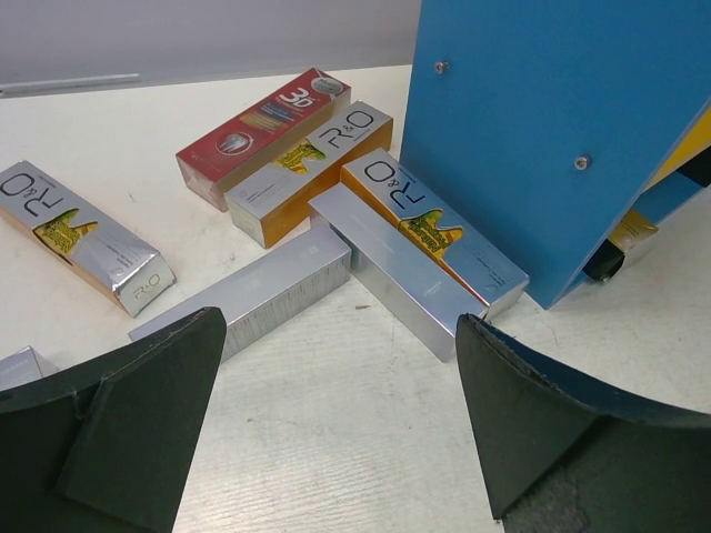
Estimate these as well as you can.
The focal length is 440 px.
Need depth of pixel x=87, y=455 from the camera.
7.5 centimeters

Need depth of pixel x=424, y=390 from the camera.
32.3 centimeters

Need depth of pixel x=579, y=303 from the camera.
36.9 centimeters

Need depth of pixel x=42, y=313 from the camera.
35.2 centimeters

Need depth of pixel x=543, y=231 from the camera.
32.3 centimeters

Need depth of pixel x=172, y=439 from the camera.
11.0 centimeters

depth from camera for pixel x=702, y=111
20.8 centimeters

Please give distance of pixel x=424, y=390 from pixel x=87, y=455.
27.3 centimeters

